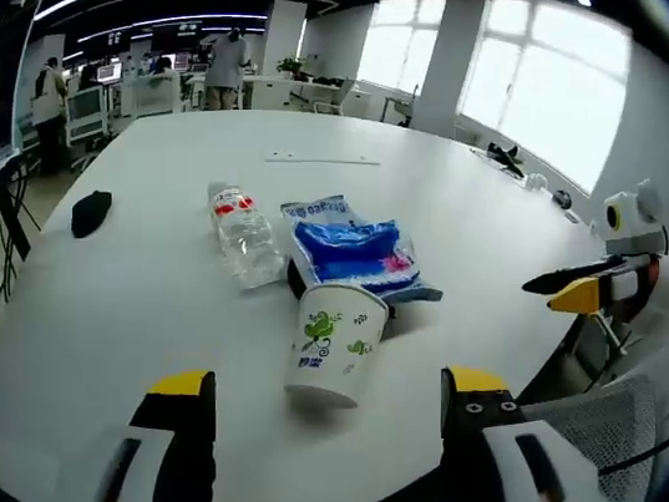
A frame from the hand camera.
What is the distance between the spot at pixel 282,349 and the spot at pixel 140,365, measured point to point?
A: 22.0 inches
B: 45.6 inches
C: 10.6 inches
D: 5.1 inches

D

How far is the spot at pixel 502,229 away from the spot at pixel 238,307?
A: 22.8 inches
B: 11.7 inches

A

Can you tell how far the spot at pixel 320,300 is from the camera?
A: 7.6 inches
B: 15.5 inches

A

Could you estimate how far the spot at pixel 140,365 is from the camera?
A: 8.9 inches
B: 6.4 inches
C: 4.5 inches
D: 12.5 inches

B

What depth would a depth sensor at the camera report for the spot at pixel 383,411?
A: 3.7 inches
B: 5.2 inches
C: 7.3 inches
D: 10.2 inches

C

what depth is the spot at pixel 238,307 at
A: 9.3 inches
B: 3.8 inches
C: 5.9 inches

A

Depth order question: does the spot at pixel 282,349 come after the spot at pixel 217,419 going away from the camera?
A: Yes
B: No

A

Is the camera more than 14 inches away from the spot at pixel 502,229?
A: No
B: Yes

B

